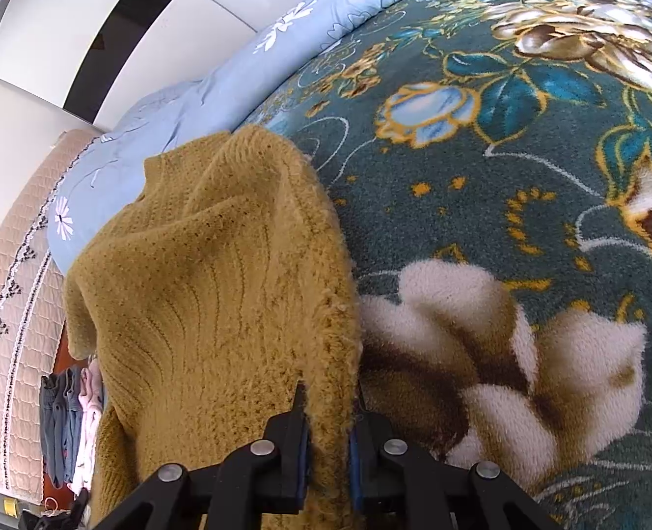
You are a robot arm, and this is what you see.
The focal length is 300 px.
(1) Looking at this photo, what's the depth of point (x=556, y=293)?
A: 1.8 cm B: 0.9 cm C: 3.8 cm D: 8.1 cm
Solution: D
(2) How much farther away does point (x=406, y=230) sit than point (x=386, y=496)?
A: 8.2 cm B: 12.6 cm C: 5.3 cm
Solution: A
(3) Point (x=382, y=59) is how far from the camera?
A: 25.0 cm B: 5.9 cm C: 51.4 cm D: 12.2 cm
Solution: A
